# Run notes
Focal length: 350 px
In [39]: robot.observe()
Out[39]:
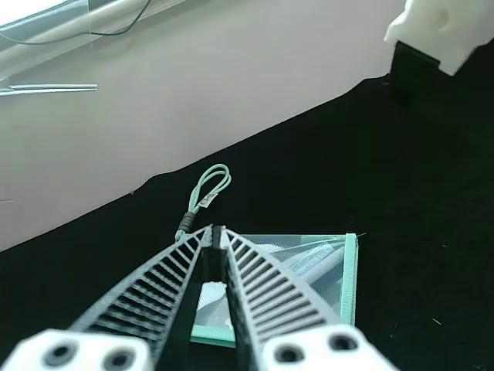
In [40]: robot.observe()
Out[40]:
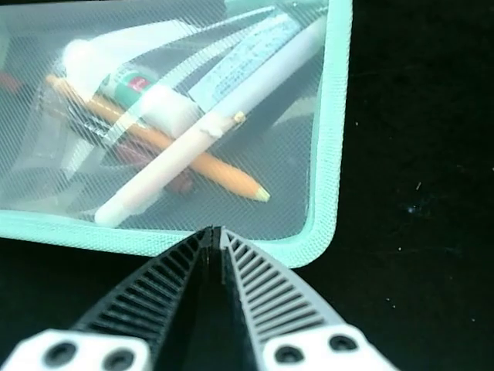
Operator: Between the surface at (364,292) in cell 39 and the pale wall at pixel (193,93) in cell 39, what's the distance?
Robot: 43.1 cm
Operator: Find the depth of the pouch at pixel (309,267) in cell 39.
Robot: 38.2 cm
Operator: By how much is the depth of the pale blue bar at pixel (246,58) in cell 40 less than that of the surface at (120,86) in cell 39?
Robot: 38.2 cm
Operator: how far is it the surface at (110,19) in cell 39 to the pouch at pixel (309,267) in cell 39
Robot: 46.5 cm
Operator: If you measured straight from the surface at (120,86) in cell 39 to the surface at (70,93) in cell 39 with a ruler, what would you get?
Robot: 7.9 cm
